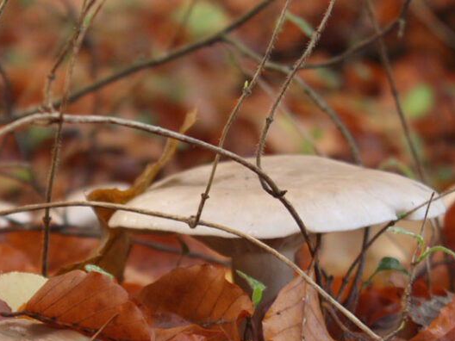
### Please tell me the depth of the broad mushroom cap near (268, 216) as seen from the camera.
About 437 millimetres.

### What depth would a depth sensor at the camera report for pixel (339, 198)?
About 440 millimetres.

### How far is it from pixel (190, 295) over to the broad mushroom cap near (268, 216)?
About 54 millimetres.

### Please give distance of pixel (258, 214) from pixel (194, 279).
About 45 millimetres.

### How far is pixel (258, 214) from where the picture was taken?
About 439 millimetres.

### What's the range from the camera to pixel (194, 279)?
About 467 millimetres.

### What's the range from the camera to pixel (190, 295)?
About 469 millimetres.

